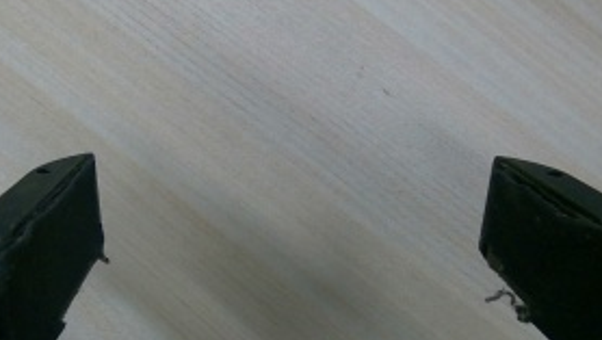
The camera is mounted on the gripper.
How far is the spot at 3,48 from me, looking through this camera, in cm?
13.3cm
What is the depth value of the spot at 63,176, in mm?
78mm
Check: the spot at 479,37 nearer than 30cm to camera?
yes
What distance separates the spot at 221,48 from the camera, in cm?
14.3cm
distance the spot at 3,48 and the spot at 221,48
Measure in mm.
67mm
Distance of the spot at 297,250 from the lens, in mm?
138mm
